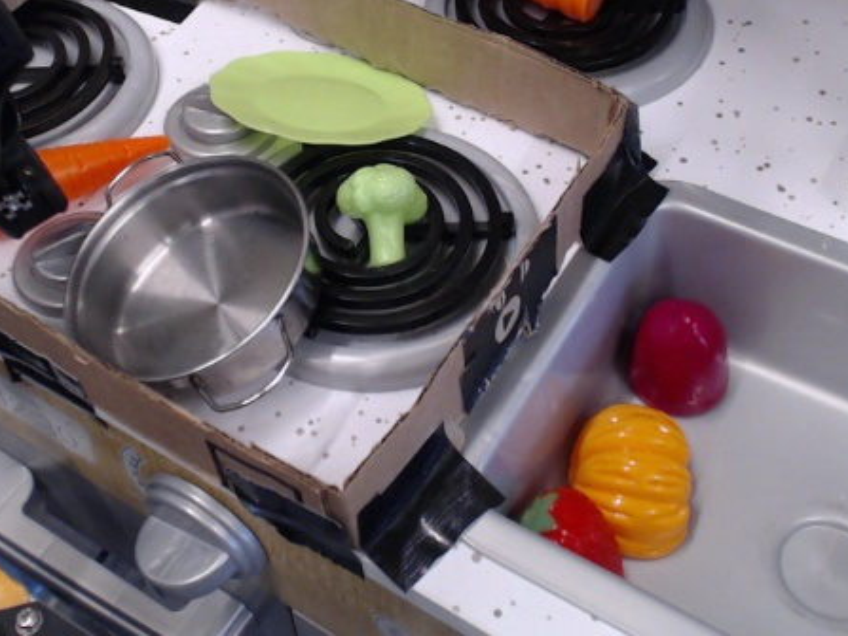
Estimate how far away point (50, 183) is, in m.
0.436
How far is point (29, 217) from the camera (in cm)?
45.5
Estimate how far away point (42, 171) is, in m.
0.432
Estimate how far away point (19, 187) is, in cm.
42.4
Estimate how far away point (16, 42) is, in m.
0.410
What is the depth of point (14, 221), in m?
0.451
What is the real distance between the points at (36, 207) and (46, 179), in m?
0.025
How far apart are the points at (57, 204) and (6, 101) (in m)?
0.068
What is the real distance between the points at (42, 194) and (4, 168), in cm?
2.7
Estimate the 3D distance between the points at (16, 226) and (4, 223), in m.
0.012
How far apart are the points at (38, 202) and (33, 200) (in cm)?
0.3
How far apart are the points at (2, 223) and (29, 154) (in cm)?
3.2
